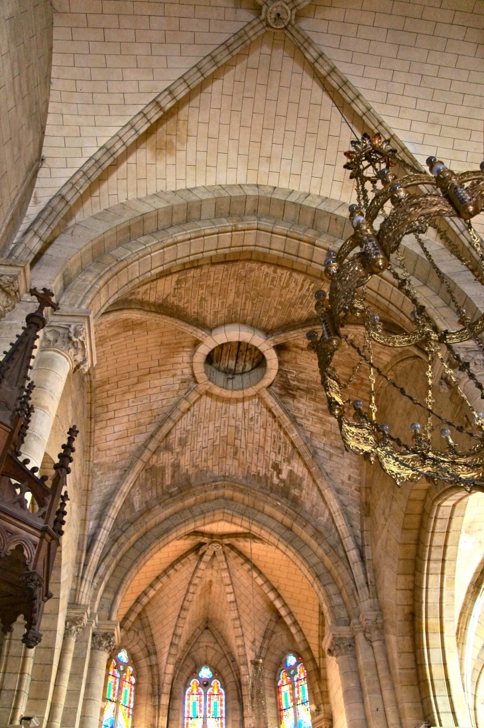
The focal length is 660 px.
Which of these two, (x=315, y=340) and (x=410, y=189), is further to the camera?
(x=410, y=189)

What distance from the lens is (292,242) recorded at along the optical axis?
904 centimetres

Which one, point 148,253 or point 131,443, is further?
point 131,443

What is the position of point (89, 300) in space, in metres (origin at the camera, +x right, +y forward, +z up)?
(-1.73, 7.45, 0.72)

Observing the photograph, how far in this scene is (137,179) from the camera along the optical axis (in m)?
8.65

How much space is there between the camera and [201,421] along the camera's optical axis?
38.9ft

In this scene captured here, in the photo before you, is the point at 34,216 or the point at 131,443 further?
the point at 131,443

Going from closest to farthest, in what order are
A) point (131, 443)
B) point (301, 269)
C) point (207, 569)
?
point (301, 269) → point (131, 443) → point (207, 569)

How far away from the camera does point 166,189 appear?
8.84m

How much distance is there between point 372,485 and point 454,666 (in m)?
2.94

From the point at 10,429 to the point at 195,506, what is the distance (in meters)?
8.01

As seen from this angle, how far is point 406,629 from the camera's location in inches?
387

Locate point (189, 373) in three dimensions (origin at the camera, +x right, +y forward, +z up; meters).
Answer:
(-0.90, 11.35, -0.17)

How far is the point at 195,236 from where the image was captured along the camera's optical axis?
8734mm

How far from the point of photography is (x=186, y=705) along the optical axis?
45.4ft

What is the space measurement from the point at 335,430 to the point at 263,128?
207 inches

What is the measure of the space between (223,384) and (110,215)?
4.16 m

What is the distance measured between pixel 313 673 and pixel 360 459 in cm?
498

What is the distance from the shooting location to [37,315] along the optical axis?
214 inches

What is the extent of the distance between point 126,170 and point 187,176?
83 centimetres

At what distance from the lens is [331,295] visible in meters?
5.04

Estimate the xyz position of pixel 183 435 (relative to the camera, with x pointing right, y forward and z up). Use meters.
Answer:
(-1.04, 11.76, -1.28)

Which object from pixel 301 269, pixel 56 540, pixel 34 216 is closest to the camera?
pixel 56 540
